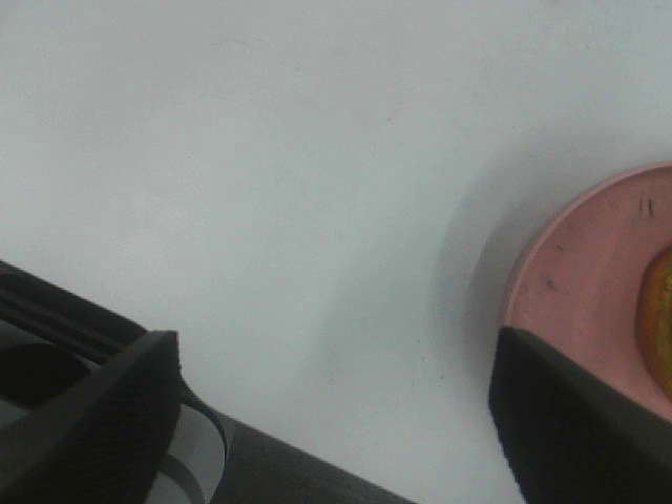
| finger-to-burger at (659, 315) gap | 24 cm |
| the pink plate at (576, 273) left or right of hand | right |
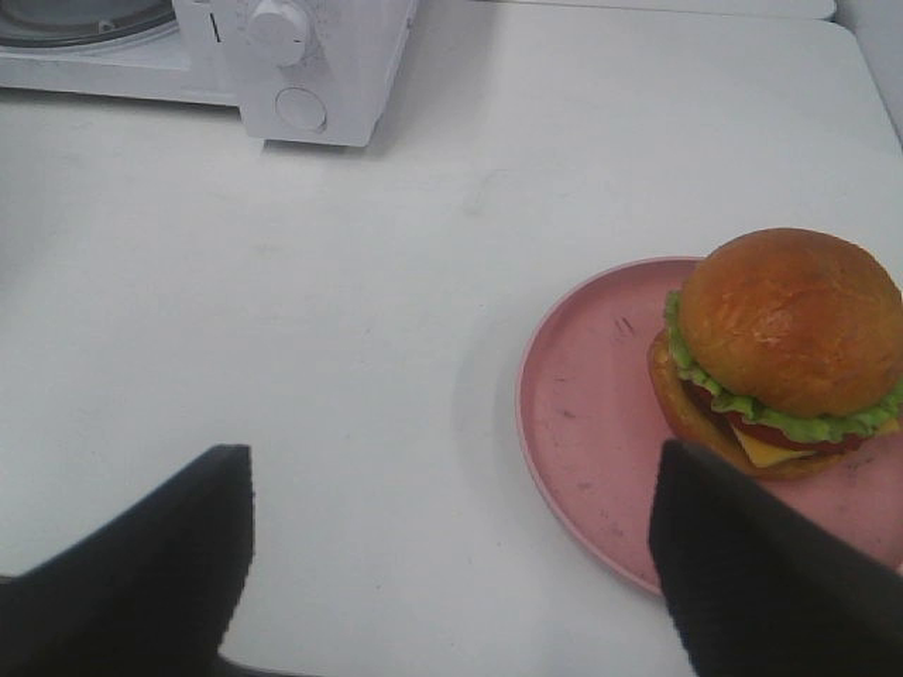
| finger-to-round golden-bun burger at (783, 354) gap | 22 cm |
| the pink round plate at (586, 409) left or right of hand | right |
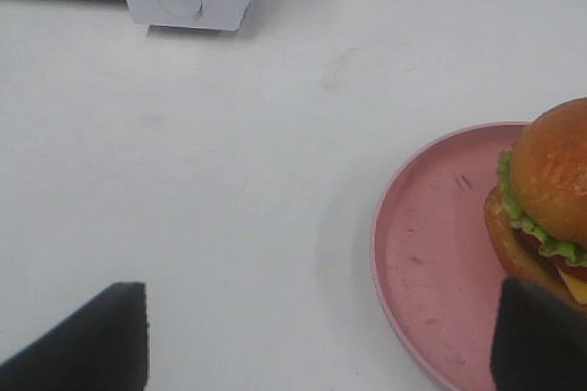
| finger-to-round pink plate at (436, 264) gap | 27 cm |
